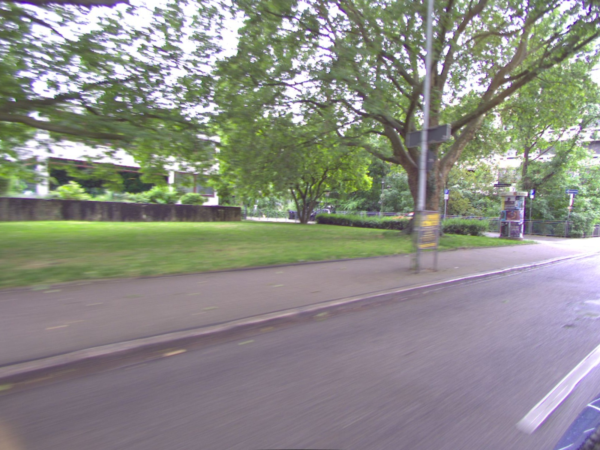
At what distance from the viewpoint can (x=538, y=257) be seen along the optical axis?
1380cm

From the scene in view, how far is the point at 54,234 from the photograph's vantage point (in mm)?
13619

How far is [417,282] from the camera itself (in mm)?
7929

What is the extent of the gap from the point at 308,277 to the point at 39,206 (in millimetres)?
20024

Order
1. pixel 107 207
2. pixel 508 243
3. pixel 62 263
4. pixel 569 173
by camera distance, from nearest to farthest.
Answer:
pixel 62 263, pixel 508 243, pixel 107 207, pixel 569 173

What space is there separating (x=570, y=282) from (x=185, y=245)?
10.4 m

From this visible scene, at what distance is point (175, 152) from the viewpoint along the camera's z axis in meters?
19.2

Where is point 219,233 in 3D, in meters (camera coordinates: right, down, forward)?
(-3.57, 0.35, 16.52)

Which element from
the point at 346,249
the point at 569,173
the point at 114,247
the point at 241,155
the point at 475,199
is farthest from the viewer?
the point at 475,199

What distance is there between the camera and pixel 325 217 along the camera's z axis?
34.6m

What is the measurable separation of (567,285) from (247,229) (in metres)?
13.8

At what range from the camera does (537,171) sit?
3109 centimetres

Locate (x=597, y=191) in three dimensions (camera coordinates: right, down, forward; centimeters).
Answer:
(2649, -287, 3310)

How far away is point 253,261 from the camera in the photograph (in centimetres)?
888

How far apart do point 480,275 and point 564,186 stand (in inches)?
1086

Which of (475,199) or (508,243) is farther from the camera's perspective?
(475,199)

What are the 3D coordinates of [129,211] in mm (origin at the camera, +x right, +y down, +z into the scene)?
(-11394, -874, 24919)

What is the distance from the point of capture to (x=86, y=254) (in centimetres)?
866

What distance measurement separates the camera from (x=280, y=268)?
28.9 ft

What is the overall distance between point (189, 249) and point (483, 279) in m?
7.72

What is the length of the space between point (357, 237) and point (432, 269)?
6835mm

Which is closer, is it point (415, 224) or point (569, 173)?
point (415, 224)

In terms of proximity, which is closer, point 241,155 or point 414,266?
point 414,266
